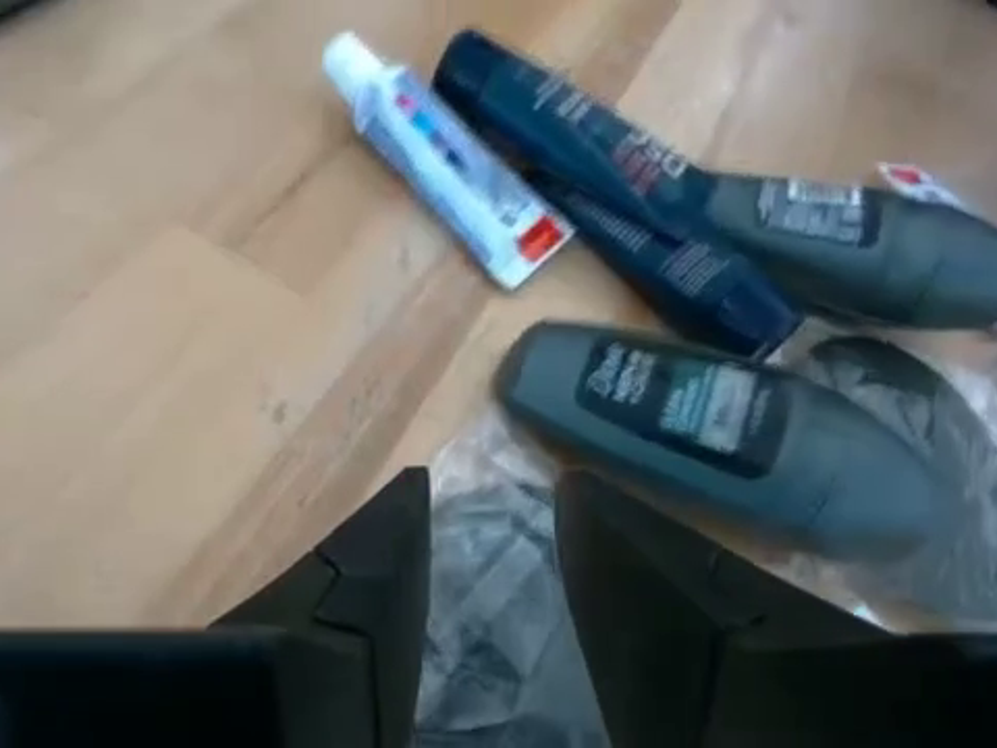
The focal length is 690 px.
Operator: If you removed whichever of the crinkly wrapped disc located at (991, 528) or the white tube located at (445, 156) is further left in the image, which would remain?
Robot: the crinkly wrapped disc
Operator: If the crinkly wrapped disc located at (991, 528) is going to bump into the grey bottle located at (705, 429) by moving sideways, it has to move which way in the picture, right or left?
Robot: left
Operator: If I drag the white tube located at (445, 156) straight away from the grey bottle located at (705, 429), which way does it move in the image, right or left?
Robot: left
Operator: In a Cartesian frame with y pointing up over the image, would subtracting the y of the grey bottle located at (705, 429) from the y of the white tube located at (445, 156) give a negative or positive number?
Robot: positive
